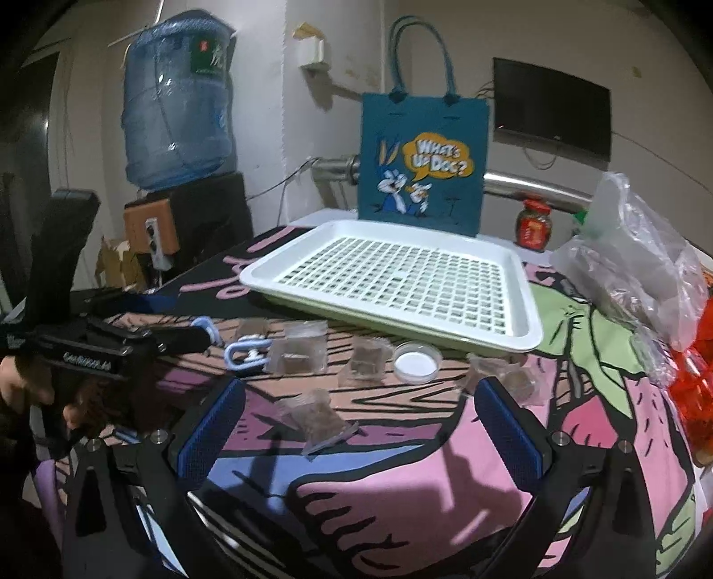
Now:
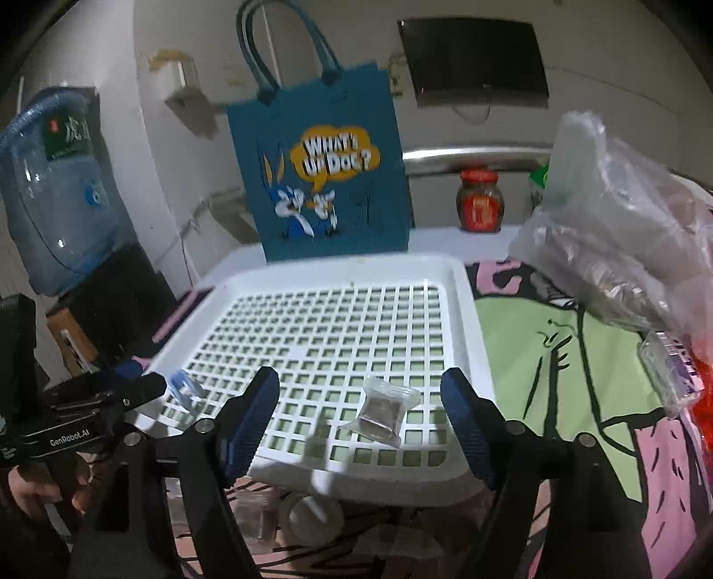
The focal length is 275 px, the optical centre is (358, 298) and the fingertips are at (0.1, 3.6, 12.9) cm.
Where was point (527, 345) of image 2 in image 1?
[553, 312]
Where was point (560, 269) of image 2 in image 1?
[582, 275]
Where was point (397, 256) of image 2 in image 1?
[471, 239]
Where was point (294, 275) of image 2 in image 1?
[392, 232]
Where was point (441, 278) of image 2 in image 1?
[501, 261]
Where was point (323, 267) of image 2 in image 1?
[416, 232]
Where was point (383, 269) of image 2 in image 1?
[461, 245]
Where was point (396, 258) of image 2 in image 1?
[471, 241]
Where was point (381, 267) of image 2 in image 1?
[460, 244]
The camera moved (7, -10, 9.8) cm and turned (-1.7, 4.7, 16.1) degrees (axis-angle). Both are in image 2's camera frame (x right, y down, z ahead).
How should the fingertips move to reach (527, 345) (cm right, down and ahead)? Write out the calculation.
Same point in image 1: (553, 312)
Lens distortion: too large to triangulate
Depth by eye ~ 21.1 cm
Right of the camera ~ 15.2 cm
Down from the camera ~ 4.2 cm
Offset = (right, down, depth) - fingertips = (15.2, 4.2, 21.1) - (0.1, 3.6, 12.9) = (15.1, 0.6, 8.2) cm
Is that point where the fingertips would close? no
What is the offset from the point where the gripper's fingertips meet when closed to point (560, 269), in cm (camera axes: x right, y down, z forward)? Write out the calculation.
Same point in image 1: (582, 275)
Lens distortion: too large to triangulate
Depth by eye ~ 24.4 cm
Right of the camera ~ 22.6 cm
Down from the camera ~ -3.3 cm
Offset = (right, down, depth) - fingertips = (22.6, -3.3, 24.4) - (0.1, 3.6, 12.9) = (22.5, -6.9, 11.5) cm
Is that point where the fingertips would close? no
